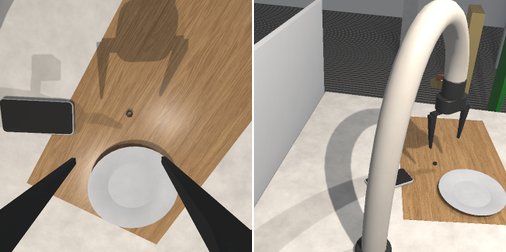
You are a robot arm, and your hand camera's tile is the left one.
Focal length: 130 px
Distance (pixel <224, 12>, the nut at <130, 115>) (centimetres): 26.1
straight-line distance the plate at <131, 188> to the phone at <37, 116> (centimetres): 25.5
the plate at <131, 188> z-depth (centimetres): 30.9
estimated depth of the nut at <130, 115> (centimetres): 27.5
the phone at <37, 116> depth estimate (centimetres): 26.6
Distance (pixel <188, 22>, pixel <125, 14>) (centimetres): 11.9
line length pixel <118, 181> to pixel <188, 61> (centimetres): 29.4
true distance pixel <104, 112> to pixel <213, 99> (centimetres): 23.2
